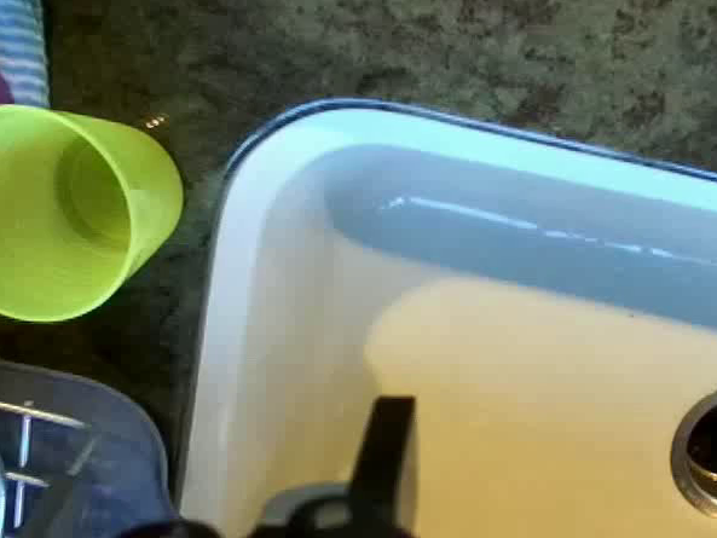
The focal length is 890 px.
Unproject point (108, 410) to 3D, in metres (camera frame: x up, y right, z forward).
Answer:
(-0.063, -0.109, 0.407)

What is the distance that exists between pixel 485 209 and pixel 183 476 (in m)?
0.198

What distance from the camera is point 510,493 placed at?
1.494 ft

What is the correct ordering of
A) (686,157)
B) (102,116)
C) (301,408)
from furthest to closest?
(301,408) > (102,116) > (686,157)

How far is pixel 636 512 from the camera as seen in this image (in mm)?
449

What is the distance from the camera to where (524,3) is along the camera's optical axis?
0.376m

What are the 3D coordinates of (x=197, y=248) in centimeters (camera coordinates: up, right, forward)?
(0.9, -7.2, 42.0)

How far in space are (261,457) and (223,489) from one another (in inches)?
0.95

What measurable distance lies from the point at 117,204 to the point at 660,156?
0.802ft

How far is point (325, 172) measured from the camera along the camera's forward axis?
0.408 meters

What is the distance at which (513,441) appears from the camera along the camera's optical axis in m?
0.450

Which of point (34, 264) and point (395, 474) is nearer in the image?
point (395, 474)

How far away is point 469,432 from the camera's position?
45.1cm

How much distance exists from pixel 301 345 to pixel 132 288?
0.082 meters

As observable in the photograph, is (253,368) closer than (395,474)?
No

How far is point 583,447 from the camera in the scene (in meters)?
0.446

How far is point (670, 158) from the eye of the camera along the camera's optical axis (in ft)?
1.244

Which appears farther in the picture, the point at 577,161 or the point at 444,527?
the point at 444,527

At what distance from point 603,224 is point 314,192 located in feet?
0.438

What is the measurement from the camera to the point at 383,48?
38.9cm

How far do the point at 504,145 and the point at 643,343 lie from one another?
0.127 meters

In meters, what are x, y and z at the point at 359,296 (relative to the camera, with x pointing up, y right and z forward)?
(-0.014, 0.001, 0.434)

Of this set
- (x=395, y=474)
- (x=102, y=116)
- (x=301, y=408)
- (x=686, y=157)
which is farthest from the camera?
(x=301, y=408)
